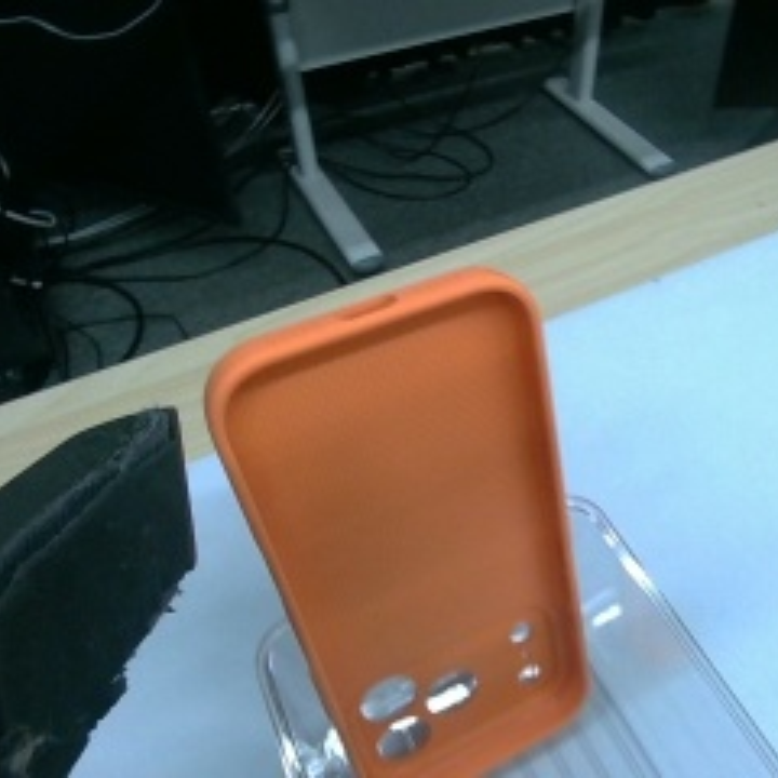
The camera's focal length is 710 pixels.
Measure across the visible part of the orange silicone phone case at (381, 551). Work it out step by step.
True size ≈ 7.5 cm
Edges: (281, 586), (563, 489)
Size in the image = √((563 - 281)² + (586 - 489)²) = 298 px
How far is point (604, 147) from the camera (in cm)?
170.9
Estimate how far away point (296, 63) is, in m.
1.422
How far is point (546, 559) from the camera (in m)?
0.203
